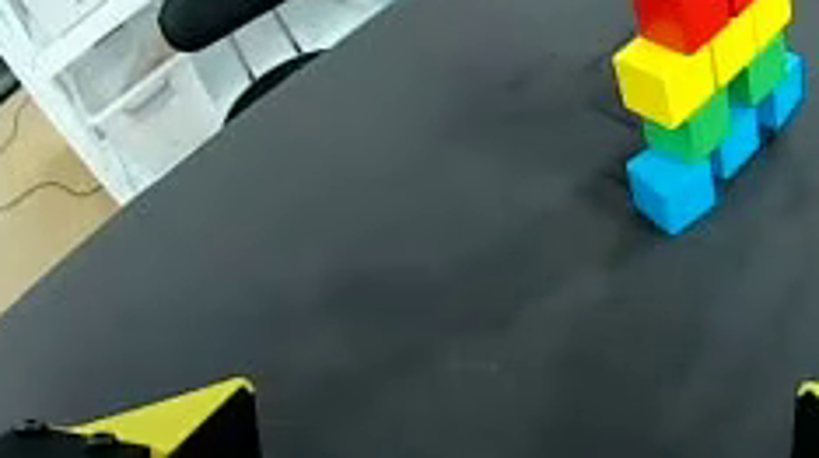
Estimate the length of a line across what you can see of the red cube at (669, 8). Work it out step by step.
Real size ≈ 3.9 cm
Edge pixels: (635, 8), (726, 8)
Apparent size = 726 - 635 = 91 px
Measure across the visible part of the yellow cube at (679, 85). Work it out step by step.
Real size ≈ 4.4 cm
Edge pixels: (618, 79), (716, 90)
Apparent size = √((716 - 618)² + (90 - 79)²) = 99 px
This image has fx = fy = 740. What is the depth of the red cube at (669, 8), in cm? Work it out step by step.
Distance from the camera = focal length · real size / apparent size = 740 · 3.9 / 91 = 31.7 cm
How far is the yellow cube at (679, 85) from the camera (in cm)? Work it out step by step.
Distance from the camera = focal length · real size / apparent size = 740 · 4.4 / 99 = 32.9 cm
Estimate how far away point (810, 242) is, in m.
0.323
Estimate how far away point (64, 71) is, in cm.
149.1
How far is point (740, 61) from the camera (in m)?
0.329
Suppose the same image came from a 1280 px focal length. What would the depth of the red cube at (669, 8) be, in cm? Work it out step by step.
Distance from the camera = focal length · real size / apparent size = 1280 · 3.9 / 91 = 54.9 cm
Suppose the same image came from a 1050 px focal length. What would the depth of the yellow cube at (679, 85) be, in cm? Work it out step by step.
Distance from the camera = focal length · real size / apparent size = 1050 · 4.4 / 99 = 46.7 cm
